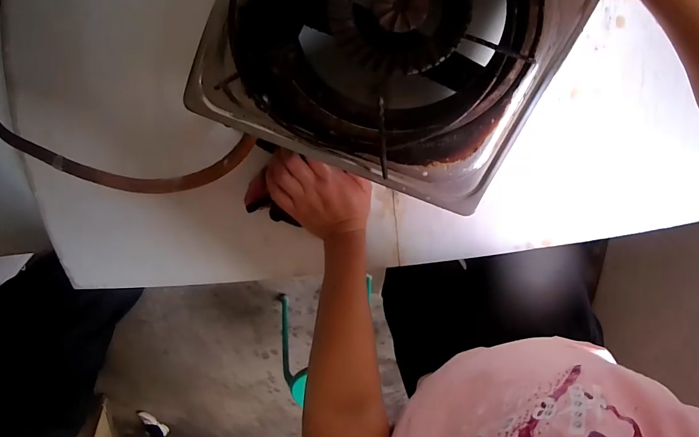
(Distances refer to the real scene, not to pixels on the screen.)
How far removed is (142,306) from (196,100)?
5.876 ft

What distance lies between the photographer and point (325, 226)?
1.448 ft

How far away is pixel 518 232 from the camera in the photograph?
0.49 metres

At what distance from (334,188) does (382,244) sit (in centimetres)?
12.5

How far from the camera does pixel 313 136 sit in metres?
0.31

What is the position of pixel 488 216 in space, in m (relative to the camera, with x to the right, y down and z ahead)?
(0.179, -0.002, 0.474)

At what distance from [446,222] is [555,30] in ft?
0.91

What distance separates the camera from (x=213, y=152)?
411 mm

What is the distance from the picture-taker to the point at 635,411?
176 mm

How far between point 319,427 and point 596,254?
4.869ft

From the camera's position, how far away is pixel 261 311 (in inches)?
64.15

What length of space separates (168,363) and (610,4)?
232.3 centimetres

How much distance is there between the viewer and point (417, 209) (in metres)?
0.47

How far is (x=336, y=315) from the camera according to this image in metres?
0.37

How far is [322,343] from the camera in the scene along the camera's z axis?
35.4cm

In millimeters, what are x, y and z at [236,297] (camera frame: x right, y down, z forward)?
(-494, 328, 1578)

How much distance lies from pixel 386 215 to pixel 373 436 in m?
0.27

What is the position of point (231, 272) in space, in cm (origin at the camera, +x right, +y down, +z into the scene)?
(-17.2, 7.4, 52.9)
